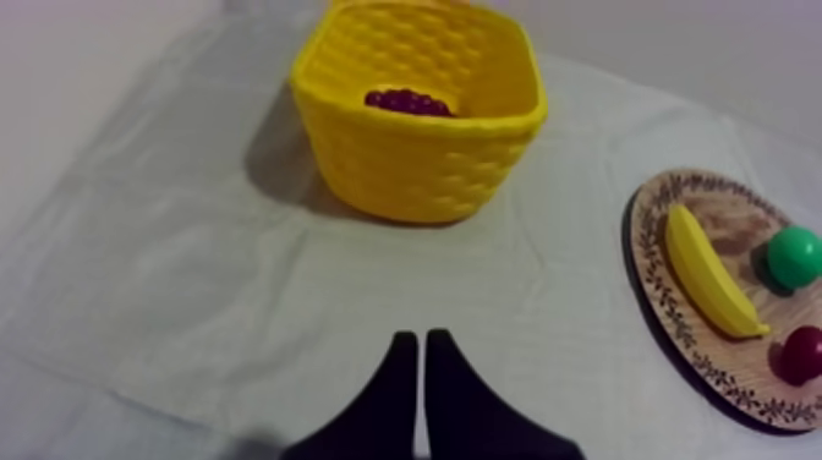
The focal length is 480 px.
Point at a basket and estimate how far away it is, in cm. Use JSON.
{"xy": [415, 168], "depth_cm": 33.6}
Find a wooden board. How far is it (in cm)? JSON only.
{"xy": [734, 365], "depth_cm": 31.5}
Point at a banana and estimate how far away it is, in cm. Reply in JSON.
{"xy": [714, 291], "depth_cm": 33.9}
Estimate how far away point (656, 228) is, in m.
0.406
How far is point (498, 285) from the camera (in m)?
0.361
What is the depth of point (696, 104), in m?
0.617
